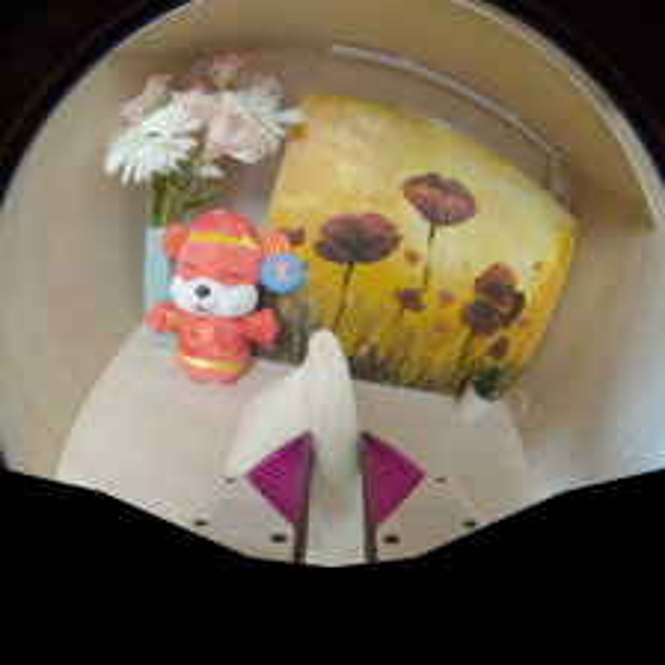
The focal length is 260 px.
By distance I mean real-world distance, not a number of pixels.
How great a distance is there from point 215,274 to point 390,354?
0.866 ft

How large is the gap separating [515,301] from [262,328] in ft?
1.234

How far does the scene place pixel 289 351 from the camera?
1.243 ft

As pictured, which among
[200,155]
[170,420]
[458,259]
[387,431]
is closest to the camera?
[200,155]

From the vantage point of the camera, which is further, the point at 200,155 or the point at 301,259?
the point at 301,259

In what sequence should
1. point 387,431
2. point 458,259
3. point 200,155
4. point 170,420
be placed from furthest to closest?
point 387,431
point 458,259
point 170,420
point 200,155

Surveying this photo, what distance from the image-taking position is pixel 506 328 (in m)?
0.357

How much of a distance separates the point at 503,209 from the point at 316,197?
25.8cm

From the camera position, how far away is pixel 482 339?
36.7 centimetres

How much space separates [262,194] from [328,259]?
0.472 feet

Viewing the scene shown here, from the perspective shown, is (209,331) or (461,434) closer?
(209,331)

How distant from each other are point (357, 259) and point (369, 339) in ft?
0.380

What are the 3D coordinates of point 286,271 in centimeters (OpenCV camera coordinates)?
(-5.5, -7.1, 29.8)

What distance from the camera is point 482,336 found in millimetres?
365

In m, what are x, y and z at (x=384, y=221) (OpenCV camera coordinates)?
(0.063, -0.135, 0.295)

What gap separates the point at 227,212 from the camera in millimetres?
261

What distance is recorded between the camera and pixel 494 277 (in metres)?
0.320

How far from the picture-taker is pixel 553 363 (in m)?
0.331

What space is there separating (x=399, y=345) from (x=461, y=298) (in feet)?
0.379

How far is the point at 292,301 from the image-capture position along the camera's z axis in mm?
343

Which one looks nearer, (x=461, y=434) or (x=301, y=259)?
(x=301, y=259)

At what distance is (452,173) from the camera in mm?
259

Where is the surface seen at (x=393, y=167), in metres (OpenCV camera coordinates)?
(0.073, -0.198, 0.263)
